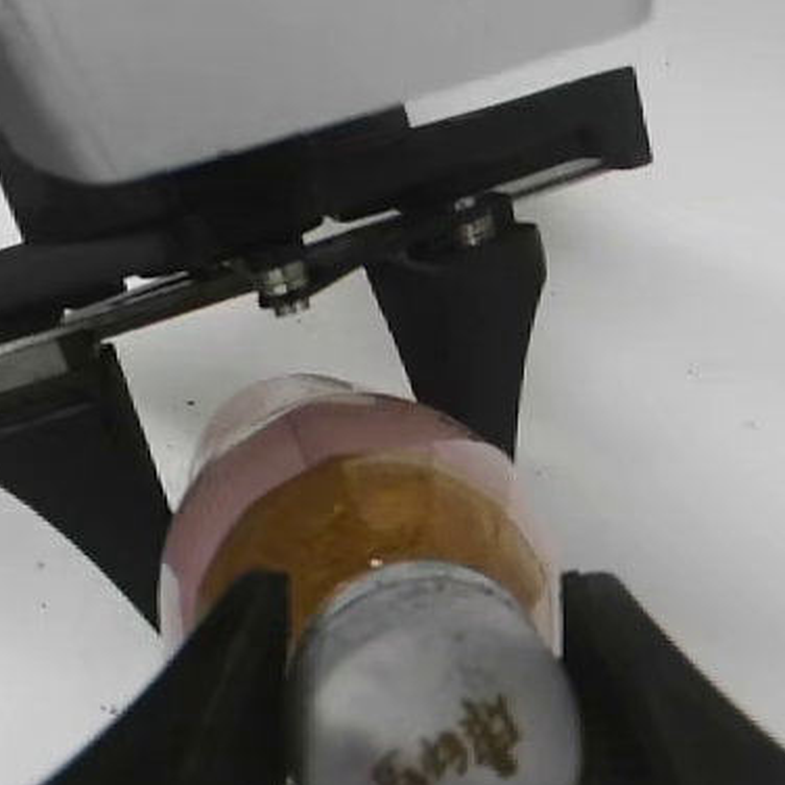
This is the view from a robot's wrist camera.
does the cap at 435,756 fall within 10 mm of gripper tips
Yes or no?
No.
